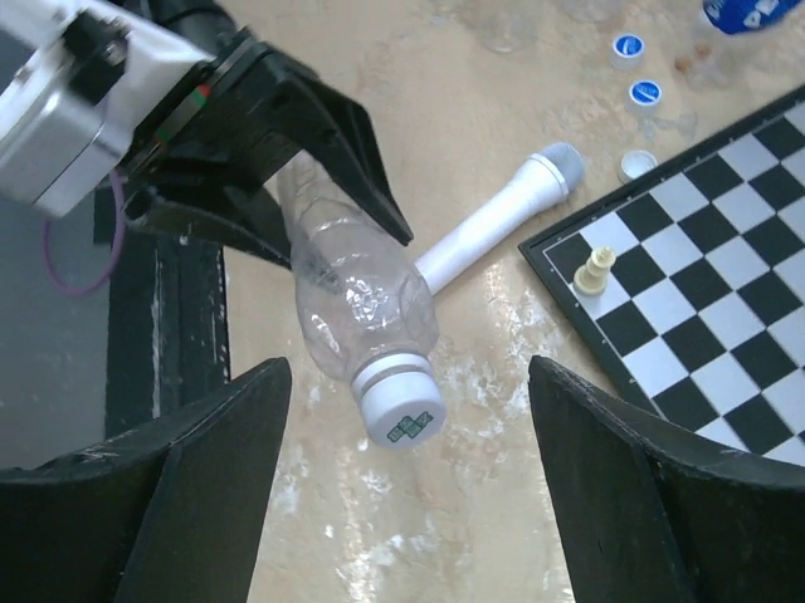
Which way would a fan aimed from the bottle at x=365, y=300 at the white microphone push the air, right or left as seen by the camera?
right
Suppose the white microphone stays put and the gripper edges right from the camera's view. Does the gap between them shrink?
yes
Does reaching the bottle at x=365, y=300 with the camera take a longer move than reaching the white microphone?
no
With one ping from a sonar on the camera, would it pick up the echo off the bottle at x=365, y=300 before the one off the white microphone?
yes
